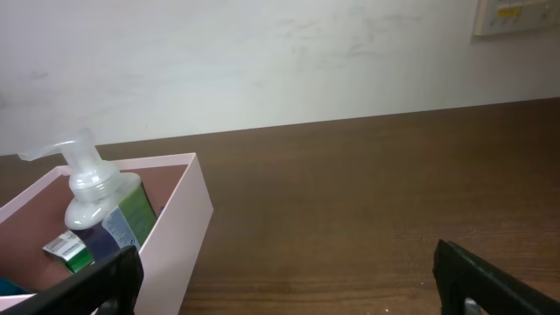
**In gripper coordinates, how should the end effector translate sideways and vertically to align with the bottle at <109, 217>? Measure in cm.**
15 centimetres to the left, then 9 centimetres down

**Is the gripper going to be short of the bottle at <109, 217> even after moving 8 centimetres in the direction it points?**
yes

